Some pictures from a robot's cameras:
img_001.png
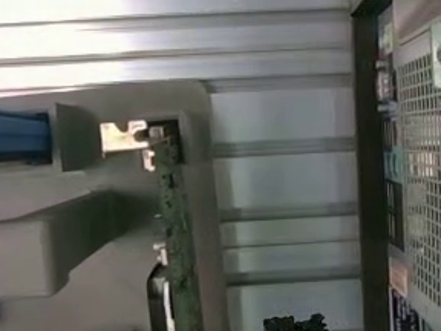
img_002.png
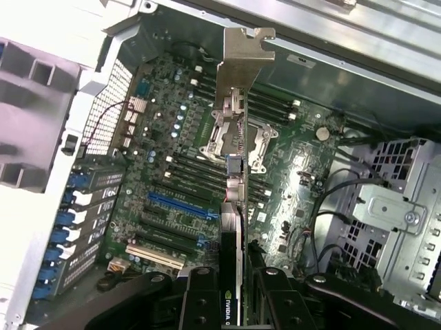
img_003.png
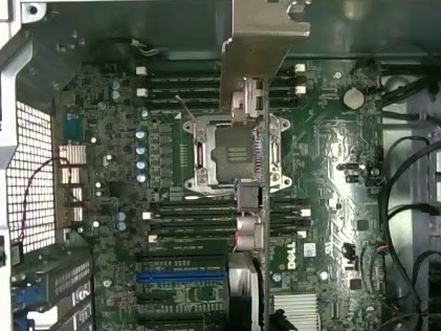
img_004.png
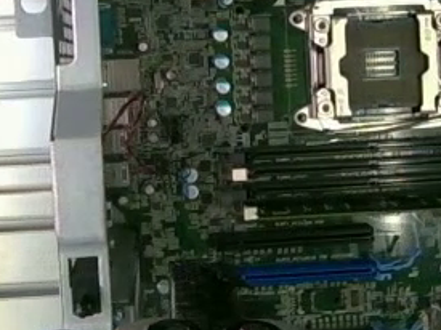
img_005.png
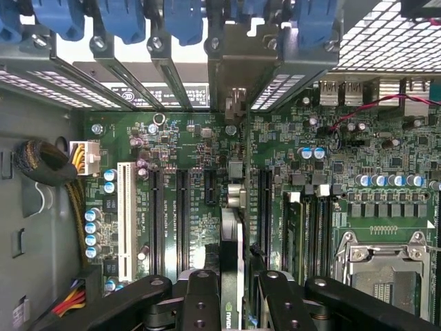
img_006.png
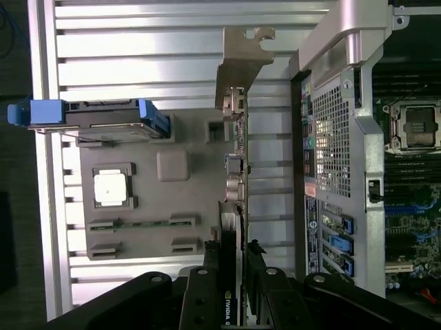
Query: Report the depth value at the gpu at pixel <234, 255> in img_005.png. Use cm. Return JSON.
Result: {"result_cm": 13.8}
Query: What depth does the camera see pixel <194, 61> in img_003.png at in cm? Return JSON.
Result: {"result_cm": 40.2}
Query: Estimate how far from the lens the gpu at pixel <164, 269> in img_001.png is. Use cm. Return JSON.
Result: {"result_cm": 30.4}
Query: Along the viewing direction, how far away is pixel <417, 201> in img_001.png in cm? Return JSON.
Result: {"result_cm": 28.3}
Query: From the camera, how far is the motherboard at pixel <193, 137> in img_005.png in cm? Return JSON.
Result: {"result_cm": 20.5}
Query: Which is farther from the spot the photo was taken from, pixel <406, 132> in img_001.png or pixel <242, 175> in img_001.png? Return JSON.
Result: {"result": "pixel <242, 175> in img_001.png"}
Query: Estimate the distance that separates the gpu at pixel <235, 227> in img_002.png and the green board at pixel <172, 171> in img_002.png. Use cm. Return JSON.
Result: {"result_cm": 26.8}
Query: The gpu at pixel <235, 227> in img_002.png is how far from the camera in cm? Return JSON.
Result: {"result_cm": 13.7}
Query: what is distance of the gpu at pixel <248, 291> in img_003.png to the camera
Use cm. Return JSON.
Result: {"result_cm": 13.3}
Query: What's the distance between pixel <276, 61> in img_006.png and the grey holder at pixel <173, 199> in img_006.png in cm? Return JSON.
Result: {"result_cm": 25.0}
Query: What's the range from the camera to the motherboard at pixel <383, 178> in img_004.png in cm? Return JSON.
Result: {"result_cm": 37.0}
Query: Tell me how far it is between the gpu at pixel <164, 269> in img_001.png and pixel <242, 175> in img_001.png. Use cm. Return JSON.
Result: {"result_cm": 9.1}
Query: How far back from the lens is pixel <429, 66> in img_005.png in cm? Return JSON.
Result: {"result_cm": 16.0}
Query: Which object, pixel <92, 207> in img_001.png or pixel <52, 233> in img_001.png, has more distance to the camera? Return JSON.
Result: {"result": "pixel <92, 207> in img_001.png"}
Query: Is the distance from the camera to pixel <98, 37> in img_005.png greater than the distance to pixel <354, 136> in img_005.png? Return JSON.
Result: {"result": false}
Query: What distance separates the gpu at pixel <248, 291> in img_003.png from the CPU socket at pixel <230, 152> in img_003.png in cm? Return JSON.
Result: {"result_cm": 26.9}
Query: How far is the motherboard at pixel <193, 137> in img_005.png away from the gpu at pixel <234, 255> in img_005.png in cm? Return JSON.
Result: {"result_cm": 9.9}
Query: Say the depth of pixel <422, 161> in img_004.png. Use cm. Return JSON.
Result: {"result_cm": 37.1}
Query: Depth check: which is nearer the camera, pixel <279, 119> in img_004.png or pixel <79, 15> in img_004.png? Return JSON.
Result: {"result": "pixel <79, 15> in img_004.png"}
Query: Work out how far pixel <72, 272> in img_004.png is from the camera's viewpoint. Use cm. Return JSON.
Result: {"result_cm": 21.1}
